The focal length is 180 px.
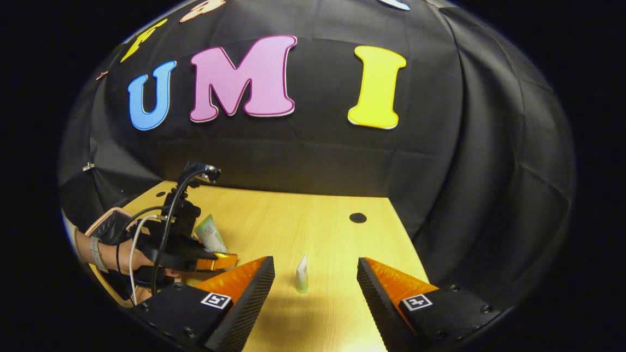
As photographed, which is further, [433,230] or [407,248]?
[433,230]

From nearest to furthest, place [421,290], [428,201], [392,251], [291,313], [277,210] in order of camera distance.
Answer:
[421,290] → [291,313] → [392,251] → [277,210] → [428,201]

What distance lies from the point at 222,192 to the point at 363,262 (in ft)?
2.15

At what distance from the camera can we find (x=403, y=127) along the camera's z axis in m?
0.48

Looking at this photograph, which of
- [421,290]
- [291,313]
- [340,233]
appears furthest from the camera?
[340,233]

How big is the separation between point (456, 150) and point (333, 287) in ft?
2.21

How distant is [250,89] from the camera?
430 millimetres

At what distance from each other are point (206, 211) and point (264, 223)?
0.23m

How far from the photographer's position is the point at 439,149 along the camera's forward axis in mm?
516

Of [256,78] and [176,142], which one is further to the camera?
[176,142]

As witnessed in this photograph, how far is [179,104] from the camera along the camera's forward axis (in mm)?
427

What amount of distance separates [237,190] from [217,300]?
0.65 metres

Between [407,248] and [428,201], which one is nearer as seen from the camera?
[407,248]

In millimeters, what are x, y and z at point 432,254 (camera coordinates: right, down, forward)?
(569, 414, 601)

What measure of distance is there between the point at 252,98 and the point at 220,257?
1.542 ft

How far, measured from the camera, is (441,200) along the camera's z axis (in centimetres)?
59.5

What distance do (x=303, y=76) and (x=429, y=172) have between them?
582 mm

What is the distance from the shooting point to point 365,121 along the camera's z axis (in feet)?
1.58

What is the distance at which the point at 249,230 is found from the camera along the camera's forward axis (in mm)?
455

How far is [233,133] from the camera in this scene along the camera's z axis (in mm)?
508

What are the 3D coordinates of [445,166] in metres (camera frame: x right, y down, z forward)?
(0.531, -0.048, 0.549)

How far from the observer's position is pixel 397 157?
1.779 feet

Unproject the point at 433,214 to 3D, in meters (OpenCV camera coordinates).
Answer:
(0.550, 0.192, 0.637)
